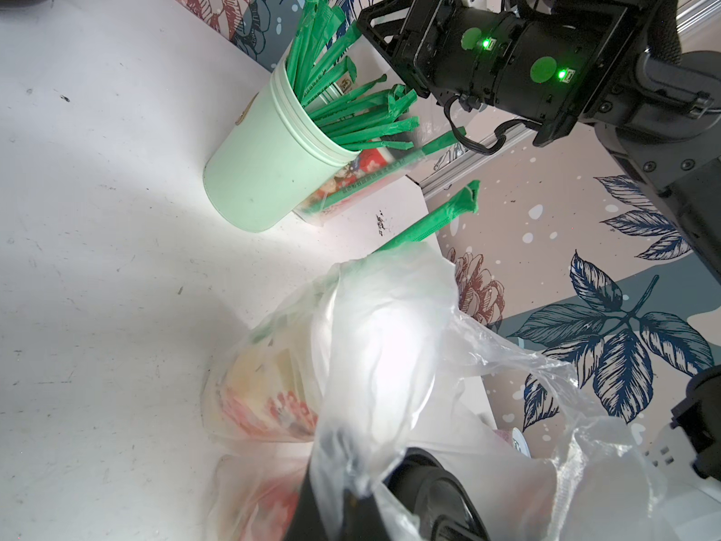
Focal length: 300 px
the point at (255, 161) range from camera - 0.290m
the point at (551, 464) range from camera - 0.174m
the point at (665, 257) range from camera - 0.609m
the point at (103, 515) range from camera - 0.183m
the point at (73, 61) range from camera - 0.265m
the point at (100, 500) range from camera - 0.184m
